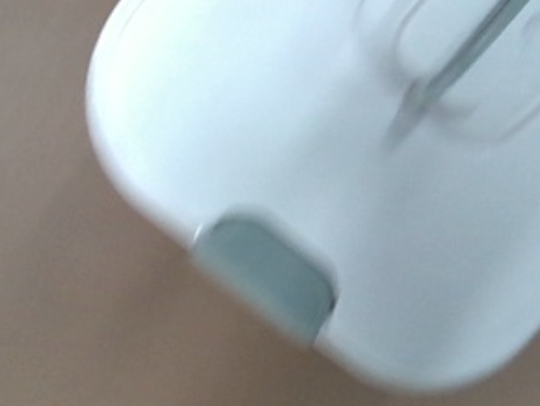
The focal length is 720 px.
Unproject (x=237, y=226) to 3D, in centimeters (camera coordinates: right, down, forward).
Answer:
(-1.4, 0.9, 30.1)

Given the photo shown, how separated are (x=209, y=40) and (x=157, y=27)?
2.1cm

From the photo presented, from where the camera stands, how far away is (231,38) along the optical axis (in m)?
0.287

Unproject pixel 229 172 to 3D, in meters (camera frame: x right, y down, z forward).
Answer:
(-0.017, -0.013, 0.299)

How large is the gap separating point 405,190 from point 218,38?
10.3 centimetres

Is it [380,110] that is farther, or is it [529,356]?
[529,356]

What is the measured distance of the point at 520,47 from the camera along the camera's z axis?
0.310 meters

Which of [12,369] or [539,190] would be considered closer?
[539,190]

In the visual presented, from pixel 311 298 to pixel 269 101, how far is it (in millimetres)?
86

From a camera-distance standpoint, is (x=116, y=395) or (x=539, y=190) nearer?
(x=539, y=190)

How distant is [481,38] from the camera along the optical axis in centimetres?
30.1

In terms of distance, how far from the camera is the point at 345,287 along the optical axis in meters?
0.318

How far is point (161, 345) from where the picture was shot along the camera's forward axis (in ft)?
1.504

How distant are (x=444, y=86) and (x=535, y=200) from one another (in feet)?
0.226

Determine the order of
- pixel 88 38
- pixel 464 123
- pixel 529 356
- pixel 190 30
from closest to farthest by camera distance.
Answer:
pixel 190 30 < pixel 464 123 < pixel 88 38 < pixel 529 356

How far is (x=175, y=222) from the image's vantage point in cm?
29.9

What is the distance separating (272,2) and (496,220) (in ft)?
0.454

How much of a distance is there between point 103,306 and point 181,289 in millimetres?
49

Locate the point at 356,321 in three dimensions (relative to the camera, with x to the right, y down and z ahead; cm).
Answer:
(3.8, 5.2, 32.3)

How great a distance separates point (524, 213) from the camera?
0.327 metres

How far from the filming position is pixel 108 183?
0.430 metres

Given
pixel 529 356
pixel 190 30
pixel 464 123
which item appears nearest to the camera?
pixel 190 30

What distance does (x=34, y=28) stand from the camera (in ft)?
1.322
